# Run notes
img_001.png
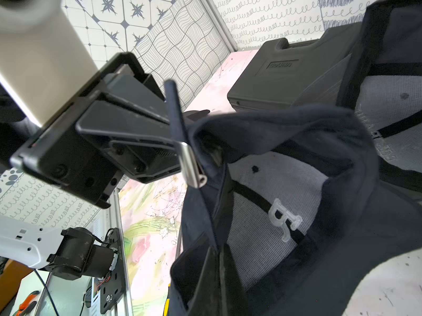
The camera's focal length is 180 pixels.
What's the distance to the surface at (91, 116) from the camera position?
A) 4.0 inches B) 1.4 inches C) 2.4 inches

A

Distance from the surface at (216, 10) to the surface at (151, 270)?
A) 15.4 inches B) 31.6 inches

B

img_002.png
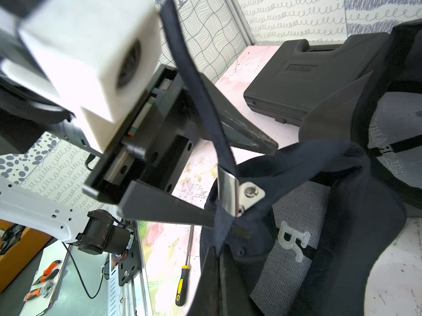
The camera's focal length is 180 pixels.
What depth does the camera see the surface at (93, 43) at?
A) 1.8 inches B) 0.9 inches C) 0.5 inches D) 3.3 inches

A

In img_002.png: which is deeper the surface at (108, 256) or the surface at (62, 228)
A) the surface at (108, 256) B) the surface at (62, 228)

A

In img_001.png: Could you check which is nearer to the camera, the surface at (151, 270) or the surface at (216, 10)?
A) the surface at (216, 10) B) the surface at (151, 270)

B

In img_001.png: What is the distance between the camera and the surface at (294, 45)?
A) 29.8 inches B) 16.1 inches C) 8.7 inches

B

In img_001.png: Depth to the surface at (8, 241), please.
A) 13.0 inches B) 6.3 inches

A

